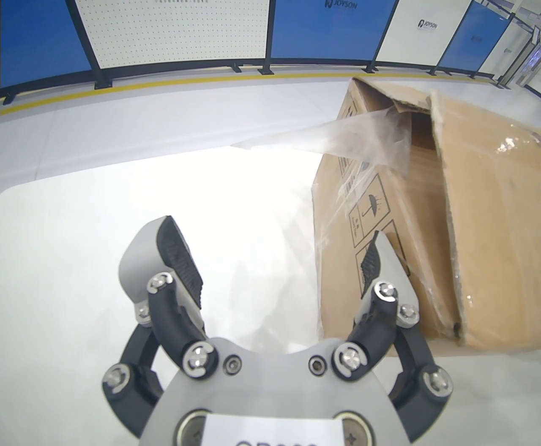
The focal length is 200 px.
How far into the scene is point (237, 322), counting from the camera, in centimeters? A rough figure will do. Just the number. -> 21
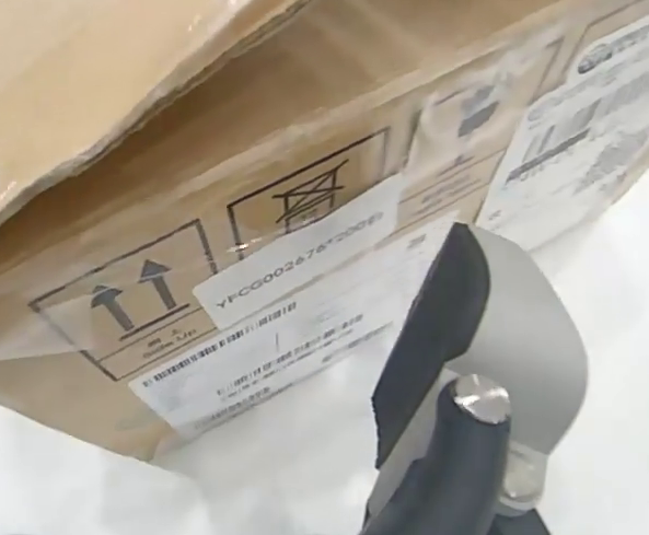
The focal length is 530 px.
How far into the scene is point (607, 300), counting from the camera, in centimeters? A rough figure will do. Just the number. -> 26
